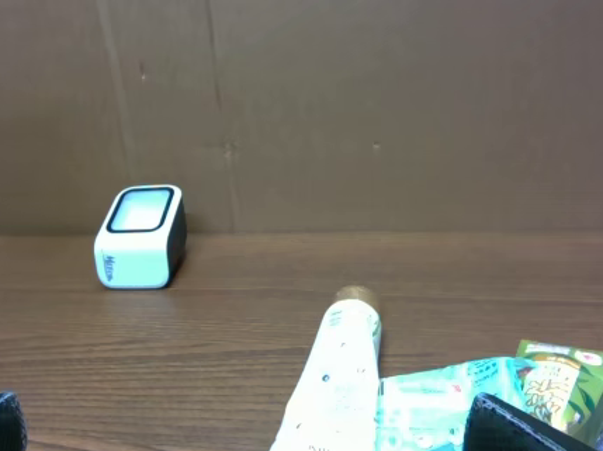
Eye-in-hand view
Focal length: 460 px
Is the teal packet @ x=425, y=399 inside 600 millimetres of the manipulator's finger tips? Yes
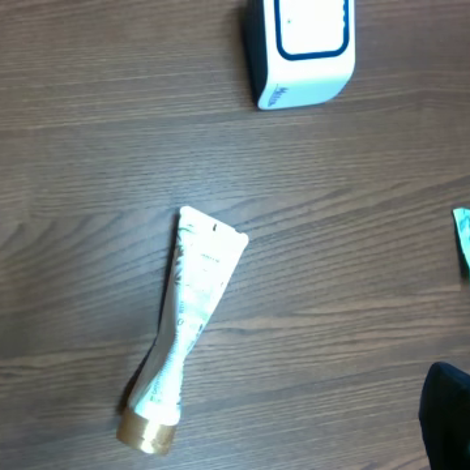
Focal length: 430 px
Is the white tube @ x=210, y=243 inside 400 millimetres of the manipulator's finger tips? Yes
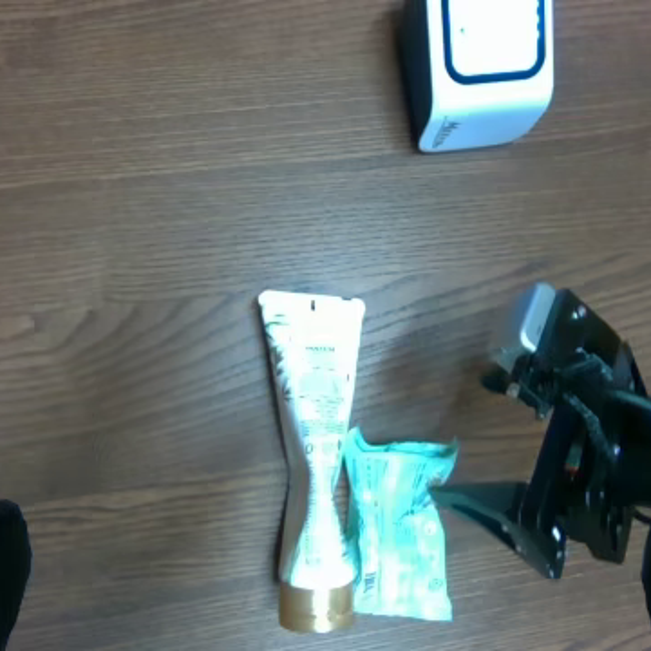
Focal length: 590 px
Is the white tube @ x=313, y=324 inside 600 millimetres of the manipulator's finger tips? Yes
